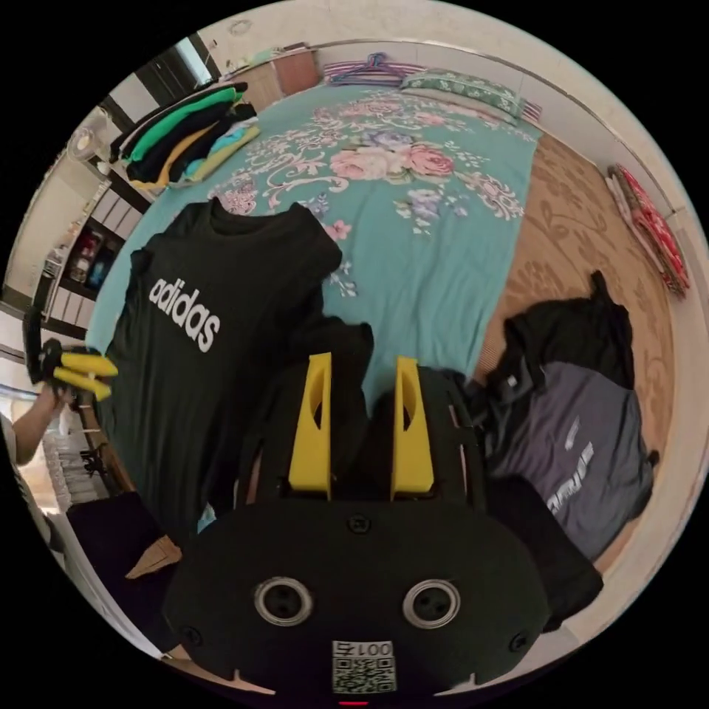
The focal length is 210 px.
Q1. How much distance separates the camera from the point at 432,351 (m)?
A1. 0.255m.

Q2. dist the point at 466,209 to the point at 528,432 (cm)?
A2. 37.2cm.

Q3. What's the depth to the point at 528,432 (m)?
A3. 0.204m.

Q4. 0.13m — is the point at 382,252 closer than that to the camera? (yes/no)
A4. No.

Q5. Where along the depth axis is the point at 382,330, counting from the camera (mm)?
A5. 267mm.

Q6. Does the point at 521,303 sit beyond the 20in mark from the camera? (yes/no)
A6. No.

